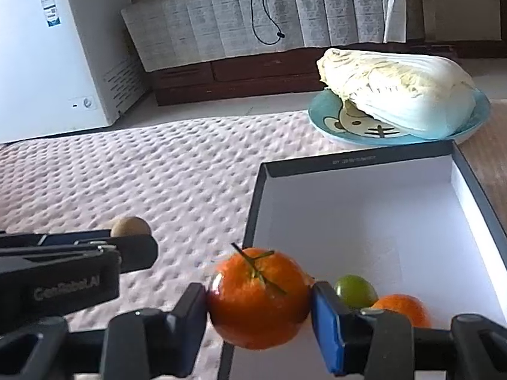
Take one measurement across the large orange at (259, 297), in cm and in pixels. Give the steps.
Physical size ≈ 3.2 cm
Opposite edges: (249, 349), (269, 251)
Size in pixels = √((269 − 249)² + (349 − 251)²) = 100 px
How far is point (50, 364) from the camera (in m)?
0.069
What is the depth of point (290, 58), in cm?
178.8
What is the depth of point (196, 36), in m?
1.849
